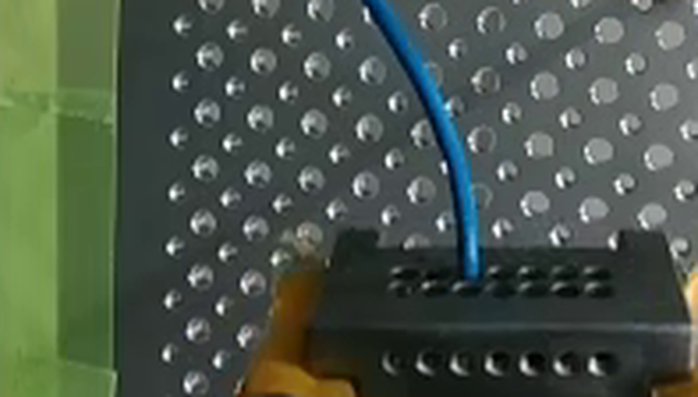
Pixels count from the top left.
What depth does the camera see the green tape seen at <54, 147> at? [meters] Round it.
~0.41 m
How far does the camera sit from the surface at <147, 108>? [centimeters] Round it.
~40 cm
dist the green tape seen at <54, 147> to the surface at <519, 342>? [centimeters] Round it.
~33 cm
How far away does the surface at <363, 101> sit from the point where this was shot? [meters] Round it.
~0.37 m
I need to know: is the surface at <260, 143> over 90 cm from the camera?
nope
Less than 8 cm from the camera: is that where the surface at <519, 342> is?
nope
